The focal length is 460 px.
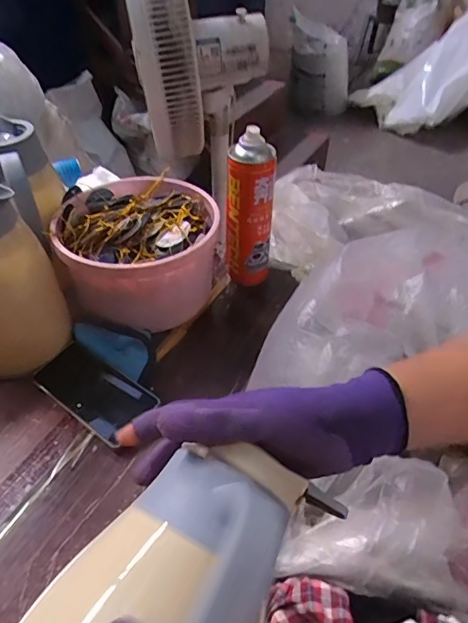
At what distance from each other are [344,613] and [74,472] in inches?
11.94

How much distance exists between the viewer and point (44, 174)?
67.0 centimetres

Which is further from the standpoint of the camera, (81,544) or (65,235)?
(65,235)

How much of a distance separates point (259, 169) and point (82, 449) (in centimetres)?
41.5

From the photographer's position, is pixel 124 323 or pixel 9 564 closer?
pixel 9 564

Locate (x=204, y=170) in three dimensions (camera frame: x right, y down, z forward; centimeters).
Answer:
(-7.6, -35.6, 117.2)

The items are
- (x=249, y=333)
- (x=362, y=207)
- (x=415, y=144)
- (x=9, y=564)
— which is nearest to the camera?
(x=9, y=564)

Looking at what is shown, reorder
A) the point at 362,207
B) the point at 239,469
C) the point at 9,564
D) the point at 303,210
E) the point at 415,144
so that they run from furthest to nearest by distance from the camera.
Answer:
the point at 415,144, the point at 362,207, the point at 303,210, the point at 9,564, the point at 239,469

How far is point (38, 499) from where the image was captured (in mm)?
469

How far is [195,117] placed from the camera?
859 millimetres

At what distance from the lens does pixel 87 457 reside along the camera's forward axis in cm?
50.4

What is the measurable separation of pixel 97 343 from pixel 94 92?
2.262 meters

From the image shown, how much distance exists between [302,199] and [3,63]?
34.35 inches

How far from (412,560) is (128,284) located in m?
0.449

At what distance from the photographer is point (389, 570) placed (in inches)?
19.56

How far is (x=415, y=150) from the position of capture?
2.393 meters

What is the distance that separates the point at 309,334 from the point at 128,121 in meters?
2.082

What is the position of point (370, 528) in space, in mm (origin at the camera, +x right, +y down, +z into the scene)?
(141, 224, 472)

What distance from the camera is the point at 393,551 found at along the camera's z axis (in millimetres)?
497

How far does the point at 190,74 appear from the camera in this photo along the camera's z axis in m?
0.855

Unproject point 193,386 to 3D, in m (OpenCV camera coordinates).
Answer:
(-0.053, 0.099, 0.598)

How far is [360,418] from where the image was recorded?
0.284 m

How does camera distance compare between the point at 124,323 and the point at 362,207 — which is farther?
the point at 362,207
